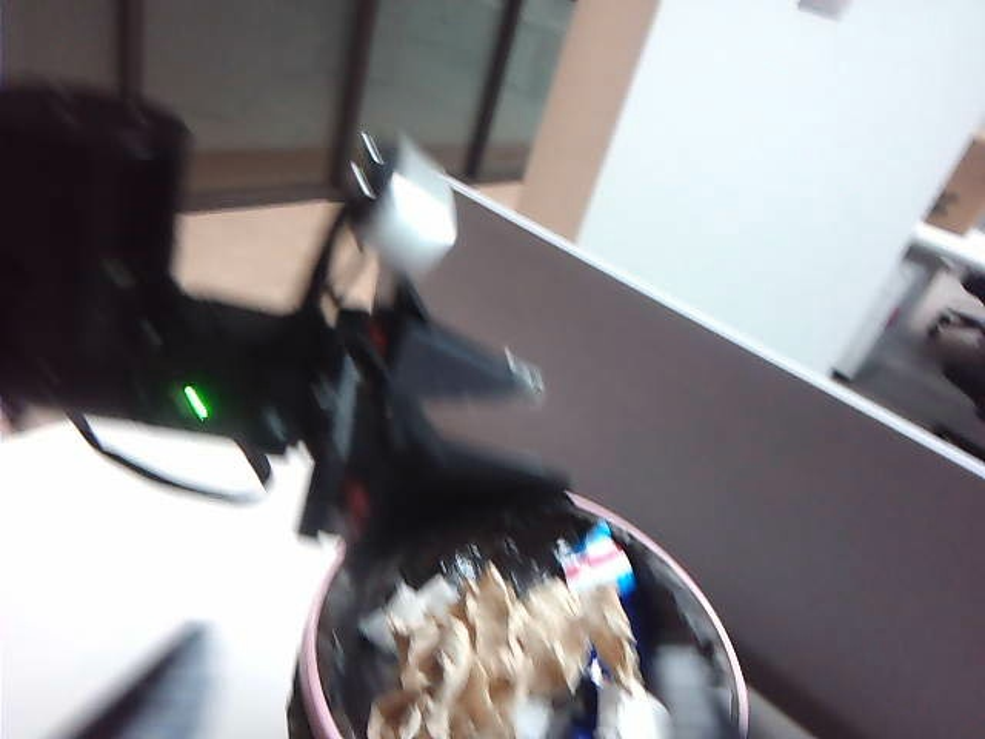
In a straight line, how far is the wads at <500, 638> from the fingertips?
about 29.0 centimetres
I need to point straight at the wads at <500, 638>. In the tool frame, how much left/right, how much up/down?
right 0.5 centimetres, then down 23.0 centimetres
